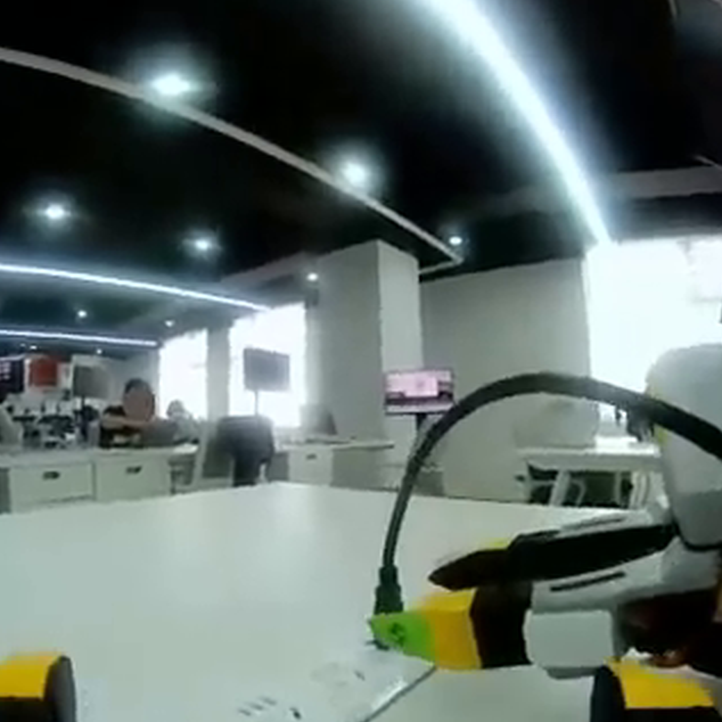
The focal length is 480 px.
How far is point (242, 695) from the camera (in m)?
0.191
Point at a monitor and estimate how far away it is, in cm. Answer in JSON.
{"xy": [413, 390], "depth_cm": 401.1}
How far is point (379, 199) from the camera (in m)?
3.762
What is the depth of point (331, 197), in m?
3.830
